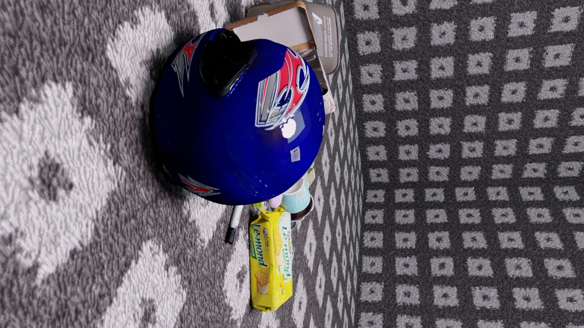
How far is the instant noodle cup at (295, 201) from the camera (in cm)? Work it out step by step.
Edges: (272, 202), (307, 175)
True span ~ 11.8 cm
Span in pixels = sqrt((307 - 272)**2 + (202 - 175)**2) = 44 px
Focal length ~ 420 px
Depth = focal length * true span / span in pixels = 420 * 11.8 / 44 = 112.6 cm
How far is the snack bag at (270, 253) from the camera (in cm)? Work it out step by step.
Edges: (268, 211), (272, 311)
True span ~ 24.4 cm
Span in pixels = sqrt((272 - 268)**2 + (311 - 211)**2) = 100 px
Depth = focal length * true span / span in pixels = 420 * 24.4 / 100 = 102.5 cm
